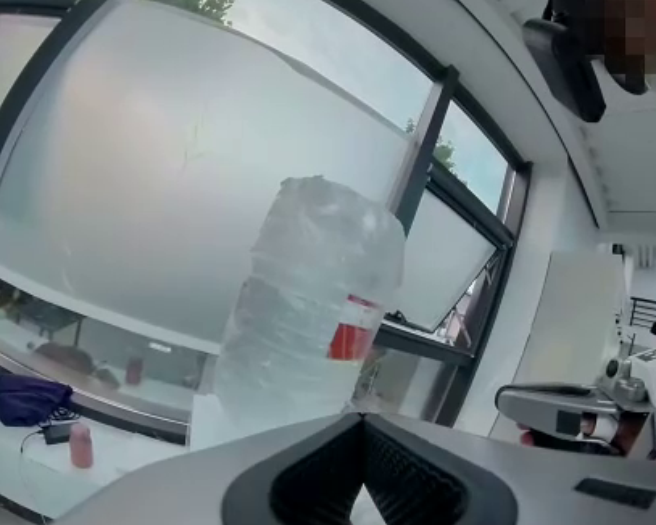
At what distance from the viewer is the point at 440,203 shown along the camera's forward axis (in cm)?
126.1

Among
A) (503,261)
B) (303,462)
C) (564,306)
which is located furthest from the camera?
(503,261)

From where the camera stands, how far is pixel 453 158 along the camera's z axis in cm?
132.3

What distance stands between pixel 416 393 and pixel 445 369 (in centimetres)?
26.1

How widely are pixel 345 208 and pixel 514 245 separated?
1.605 metres

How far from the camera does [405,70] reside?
1109mm

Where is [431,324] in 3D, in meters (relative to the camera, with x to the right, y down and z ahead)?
(0.645, 0.387, 1.398)

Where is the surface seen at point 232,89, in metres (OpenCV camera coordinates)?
(-0.376, -0.662, 0.833)

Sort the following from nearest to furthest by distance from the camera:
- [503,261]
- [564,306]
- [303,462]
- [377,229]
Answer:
1. [303,462]
2. [377,229]
3. [564,306]
4. [503,261]

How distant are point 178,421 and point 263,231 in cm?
95.2

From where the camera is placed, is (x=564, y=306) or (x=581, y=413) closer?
(x=581, y=413)

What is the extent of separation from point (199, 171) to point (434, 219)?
113.5 cm

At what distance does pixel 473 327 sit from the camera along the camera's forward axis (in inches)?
54.02

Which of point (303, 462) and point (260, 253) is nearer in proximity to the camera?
point (303, 462)

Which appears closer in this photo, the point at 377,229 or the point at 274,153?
the point at 377,229

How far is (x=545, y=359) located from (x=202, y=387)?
168.6 centimetres

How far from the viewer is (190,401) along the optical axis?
866 mm

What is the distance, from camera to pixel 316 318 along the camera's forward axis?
1.071 ft

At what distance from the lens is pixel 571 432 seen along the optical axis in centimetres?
9.9

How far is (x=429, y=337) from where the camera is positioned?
47.10 inches

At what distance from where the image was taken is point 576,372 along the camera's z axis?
751 mm

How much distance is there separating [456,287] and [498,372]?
0.602 meters

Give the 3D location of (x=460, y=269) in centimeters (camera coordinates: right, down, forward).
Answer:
(84.0, 3.2, 140.6)
